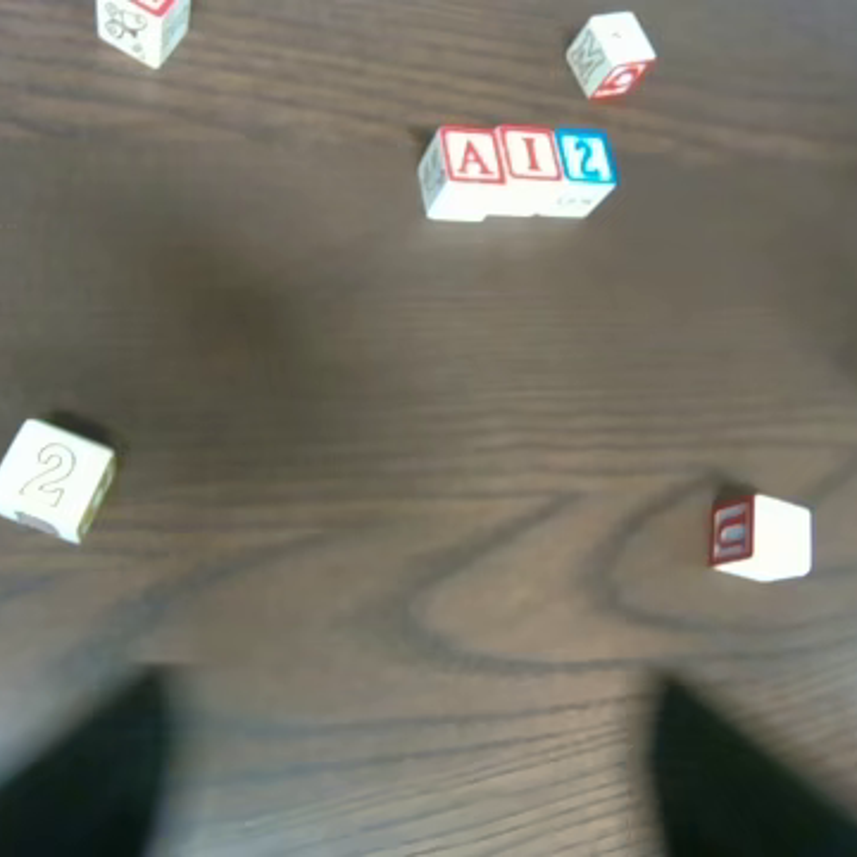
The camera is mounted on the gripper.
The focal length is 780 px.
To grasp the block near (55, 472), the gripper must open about 3 cm.
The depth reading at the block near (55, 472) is 25 cm.
